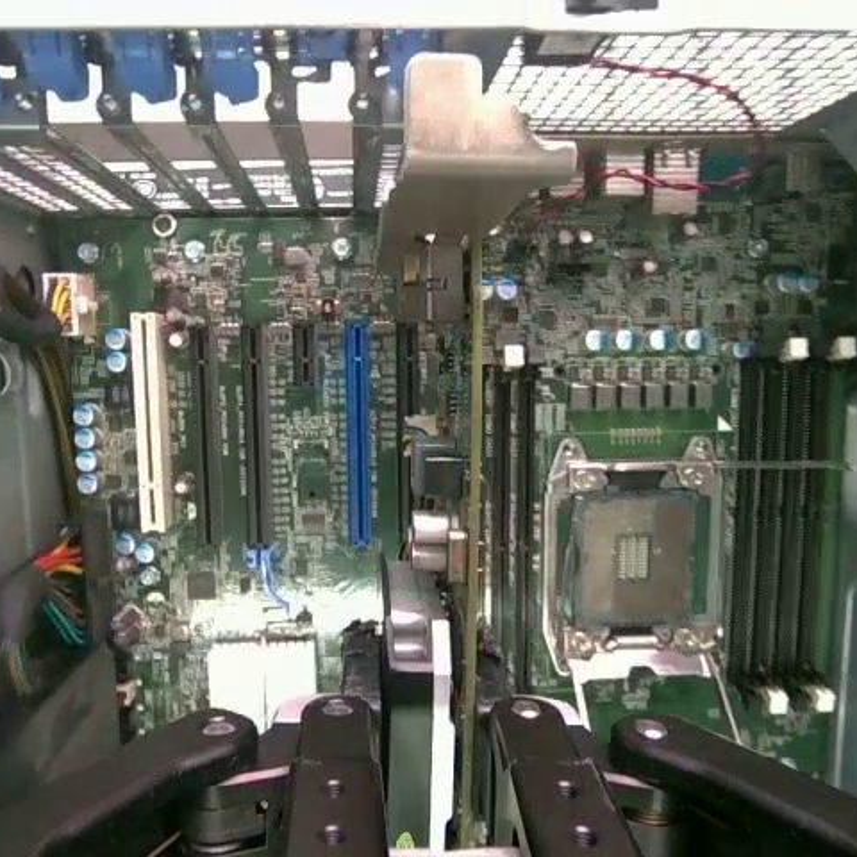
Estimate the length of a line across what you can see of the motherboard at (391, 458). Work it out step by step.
Real span ≈ 31.6 cm
Opposite edges: (77, 451), (838, 469)
Span in pixels = √((838 - 77)² + (469 - 451)²) = 761 px
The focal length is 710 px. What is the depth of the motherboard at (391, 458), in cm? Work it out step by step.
Distance from the camera = focal length · real span / span in pixels = 710 · 31.6 / 761 = 29.5 cm
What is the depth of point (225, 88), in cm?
16.3
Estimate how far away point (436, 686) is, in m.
0.12
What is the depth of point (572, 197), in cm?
26.8
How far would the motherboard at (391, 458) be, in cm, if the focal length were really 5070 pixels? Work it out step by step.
Distance from the camera = focal length · real span / span in pixels = 5070 · 31.6 / 761 = 210.5 cm
